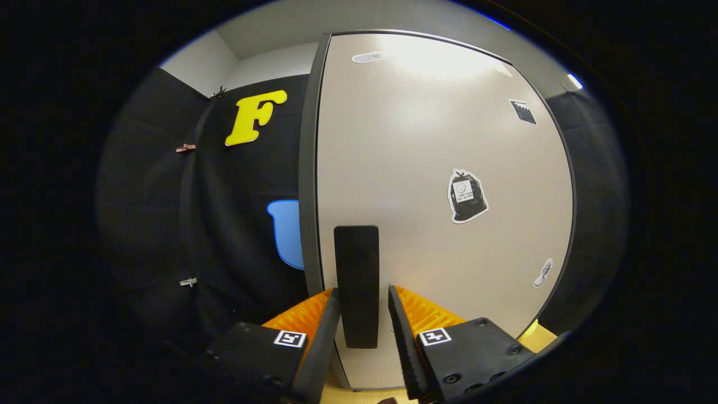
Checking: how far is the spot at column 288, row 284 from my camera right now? 52.7 centimeters
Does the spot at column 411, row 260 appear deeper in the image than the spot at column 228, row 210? No
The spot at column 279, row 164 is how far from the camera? 52.9 centimeters
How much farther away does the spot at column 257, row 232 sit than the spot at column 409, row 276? 36.1 centimeters
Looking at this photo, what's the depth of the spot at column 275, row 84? 54.5 centimeters
